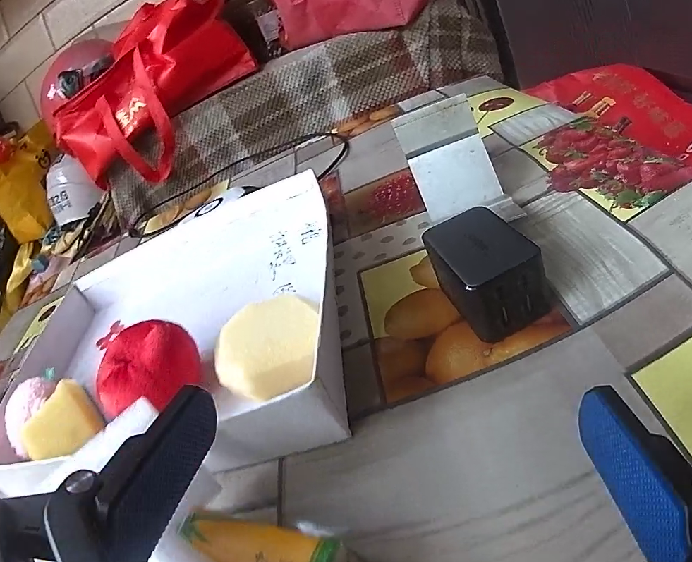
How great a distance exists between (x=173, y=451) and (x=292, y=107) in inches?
25.54

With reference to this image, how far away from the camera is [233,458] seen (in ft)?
0.61

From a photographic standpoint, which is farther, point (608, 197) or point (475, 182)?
point (475, 182)

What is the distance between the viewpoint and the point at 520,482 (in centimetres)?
13.5

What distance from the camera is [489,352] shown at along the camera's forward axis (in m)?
0.19

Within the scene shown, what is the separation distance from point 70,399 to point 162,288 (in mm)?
175

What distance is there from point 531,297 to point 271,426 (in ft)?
0.42

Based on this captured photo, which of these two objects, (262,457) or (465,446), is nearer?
(465,446)

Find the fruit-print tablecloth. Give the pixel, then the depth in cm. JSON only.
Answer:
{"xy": [472, 503], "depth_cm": 13.7}

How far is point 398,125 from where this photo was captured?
27.8cm

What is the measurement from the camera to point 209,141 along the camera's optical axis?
0.68m

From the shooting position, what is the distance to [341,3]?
545 millimetres

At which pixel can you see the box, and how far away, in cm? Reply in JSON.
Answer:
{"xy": [289, 411], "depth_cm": 16.8}

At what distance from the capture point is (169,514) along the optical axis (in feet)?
0.27

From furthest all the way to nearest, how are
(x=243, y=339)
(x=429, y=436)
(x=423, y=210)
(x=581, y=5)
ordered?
(x=581, y=5), (x=423, y=210), (x=243, y=339), (x=429, y=436)

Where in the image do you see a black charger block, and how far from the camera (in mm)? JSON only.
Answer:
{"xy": [482, 272], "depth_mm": 182}

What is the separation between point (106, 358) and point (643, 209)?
321mm

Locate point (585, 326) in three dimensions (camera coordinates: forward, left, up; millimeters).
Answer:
(176, -107, -22)

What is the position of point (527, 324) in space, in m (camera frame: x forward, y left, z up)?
(0.193, -0.085, -0.021)

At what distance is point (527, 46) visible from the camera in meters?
0.58
